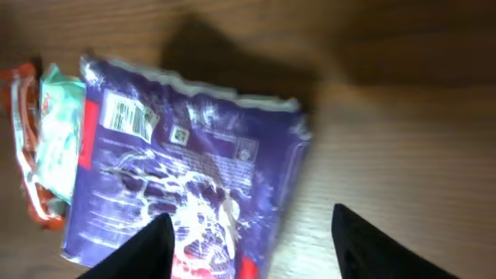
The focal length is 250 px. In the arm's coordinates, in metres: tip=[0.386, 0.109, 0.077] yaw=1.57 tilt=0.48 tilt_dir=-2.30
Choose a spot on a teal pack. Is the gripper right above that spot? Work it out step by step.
Teal pack: at (63, 94)
Spot straight below the gripper: (269, 201)
Offset right in the picture ≈ -0.172 m
Offset up in the picture ≈ 0.057 m
Picture right, in the arm's axes = (cos(yaw), sin(yaw)) = (cos(1.57), sin(1.57)) = (0.001, 1.000)
Picture up, in the arm's axes = (-sin(yaw), cos(yaw)) = (-1.000, 0.001)
Move = offset right × picture right + offset up × picture up = -0.172 × (0.001, 1.000) + 0.057 × (-1.000, 0.001) = (-0.057, -0.172) m
Goal = tip + move = (0.386, 0.109) + (-0.057, -0.172) = (0.329, -0.063) m
Distance to move = √((-0.057)² + (-0.172)²) = 0.181 m
Lined up (within 0.02 m)? 0.181 ≥ 0.02, so no
